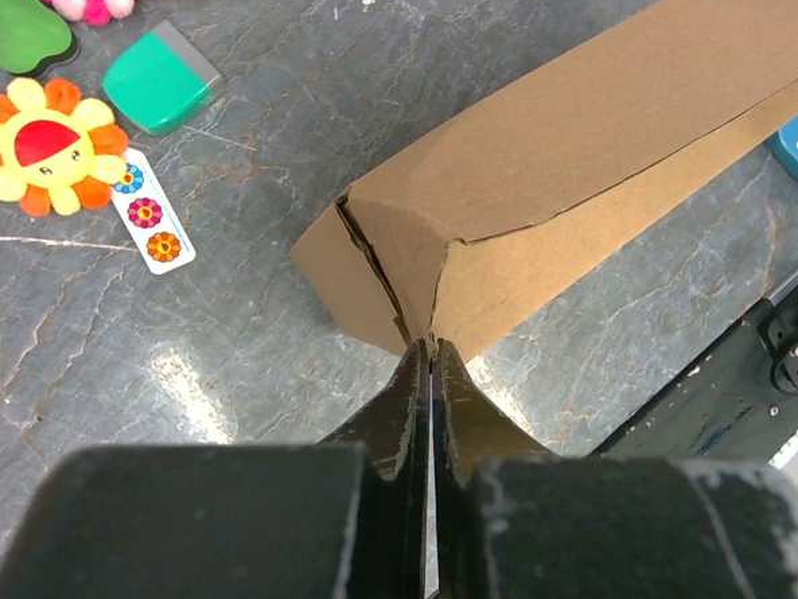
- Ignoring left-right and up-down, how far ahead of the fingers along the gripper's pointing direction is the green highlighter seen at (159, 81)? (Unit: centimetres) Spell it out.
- Eighteen centimetres.
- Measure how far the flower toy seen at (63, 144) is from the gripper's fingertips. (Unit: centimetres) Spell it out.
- Twenty-four centimetres.
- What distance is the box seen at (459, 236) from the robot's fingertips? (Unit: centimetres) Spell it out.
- Four centimetres.
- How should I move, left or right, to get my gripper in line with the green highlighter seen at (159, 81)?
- Left.
